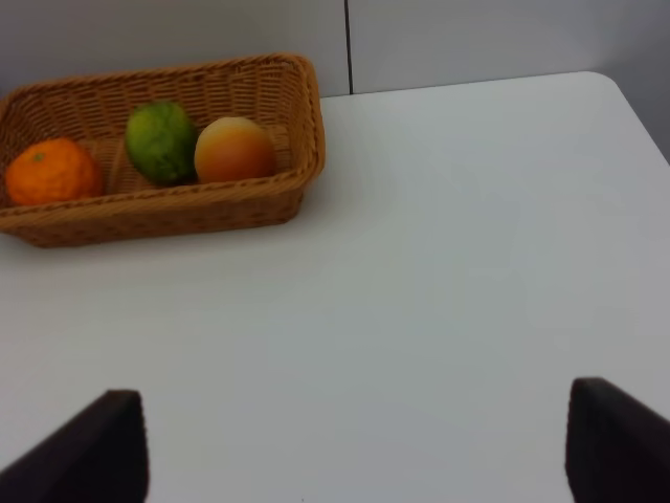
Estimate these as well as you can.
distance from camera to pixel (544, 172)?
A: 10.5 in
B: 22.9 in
B

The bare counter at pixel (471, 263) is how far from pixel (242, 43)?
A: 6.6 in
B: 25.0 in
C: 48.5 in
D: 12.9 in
D

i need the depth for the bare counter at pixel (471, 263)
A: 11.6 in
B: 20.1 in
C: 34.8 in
B

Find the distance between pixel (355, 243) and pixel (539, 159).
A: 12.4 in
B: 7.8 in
B

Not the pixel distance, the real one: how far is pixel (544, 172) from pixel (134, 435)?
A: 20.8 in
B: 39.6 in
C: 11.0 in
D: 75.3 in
A

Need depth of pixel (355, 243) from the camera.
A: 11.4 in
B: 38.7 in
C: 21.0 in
C

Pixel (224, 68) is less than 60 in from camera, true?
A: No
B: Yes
B

